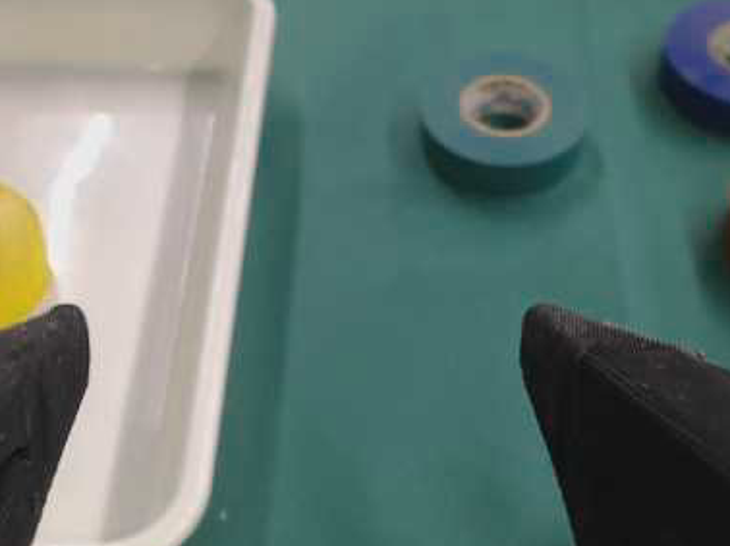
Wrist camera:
[request] closer one? the surface at x=93, y=136 / the surface at x=559, y=535
[reply] The surface at x=559, y=535
[request] Depth check: which is nearer the camera, the surface at x=503, y=58 or the surface at x=230, y=226?
[reply] The surface at x=230, y=226
[request] How far is the surface at x=246, y=294 from where the picture was taken? Use cm. Spell it out.
[reply] Forty-nine centimetres
